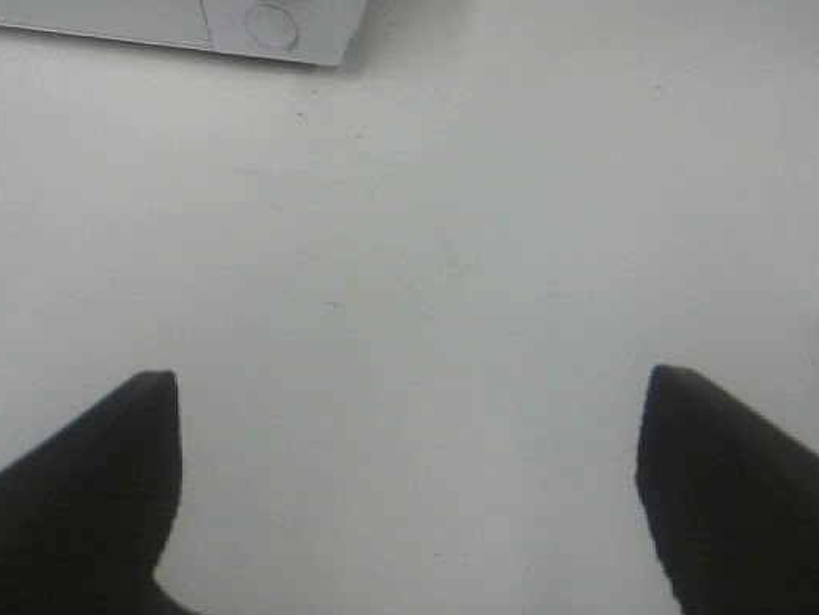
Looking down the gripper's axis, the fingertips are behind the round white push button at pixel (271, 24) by 44.1 centimetres.
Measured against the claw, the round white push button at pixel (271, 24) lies left.
